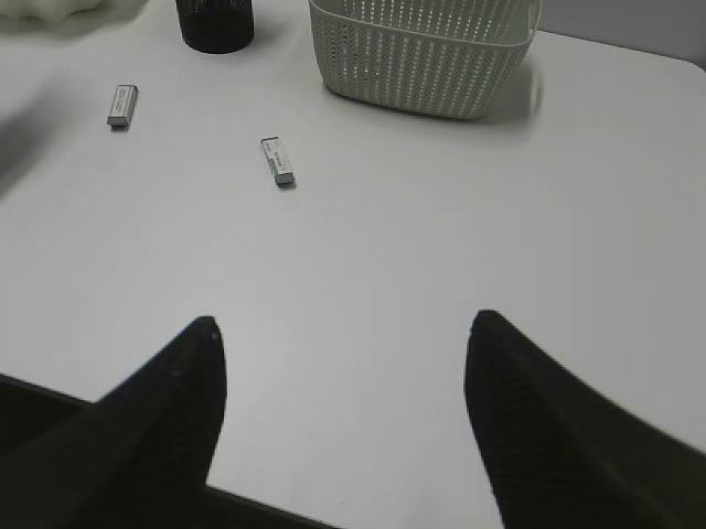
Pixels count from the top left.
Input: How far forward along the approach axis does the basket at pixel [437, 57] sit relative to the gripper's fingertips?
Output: About 39.4 centimeters.
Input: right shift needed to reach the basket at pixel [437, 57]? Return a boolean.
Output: true
